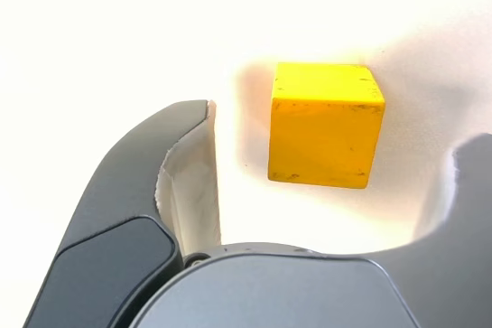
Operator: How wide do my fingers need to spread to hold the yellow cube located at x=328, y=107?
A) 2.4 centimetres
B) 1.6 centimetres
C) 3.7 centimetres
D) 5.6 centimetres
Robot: C) 3.7 centimetres
